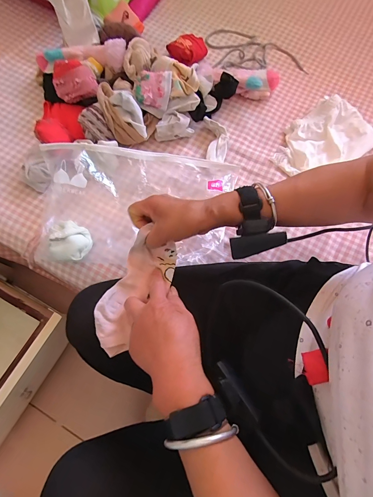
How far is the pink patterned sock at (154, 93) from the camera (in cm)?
53.2
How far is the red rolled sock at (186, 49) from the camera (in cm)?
65.3
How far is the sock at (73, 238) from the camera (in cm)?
49.2
